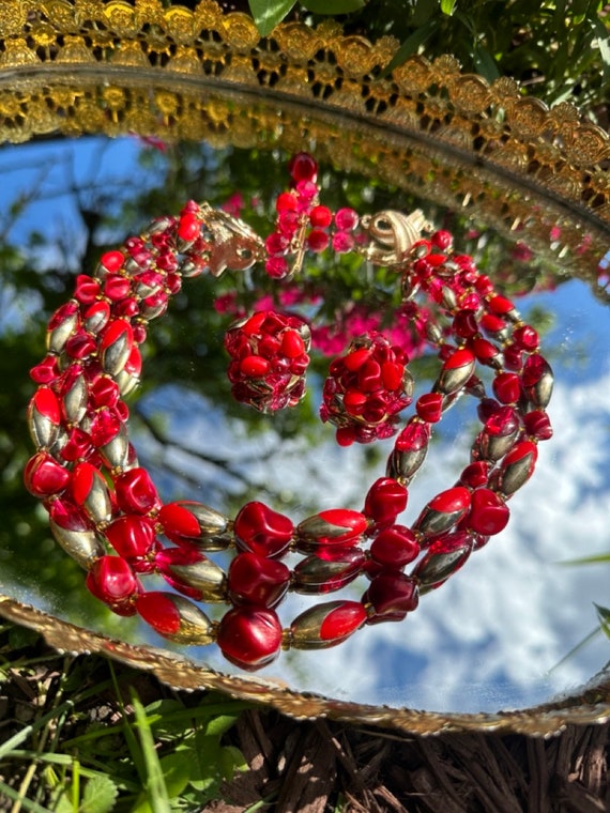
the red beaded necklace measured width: 0.149 meters.
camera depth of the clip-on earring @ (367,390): 0.354 meters.
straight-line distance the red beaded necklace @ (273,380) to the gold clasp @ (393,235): 0.076 meters.
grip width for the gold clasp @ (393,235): 0.018 meters.
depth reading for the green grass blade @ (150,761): 0.296 meters.
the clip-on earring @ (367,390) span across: 0.025 meters.
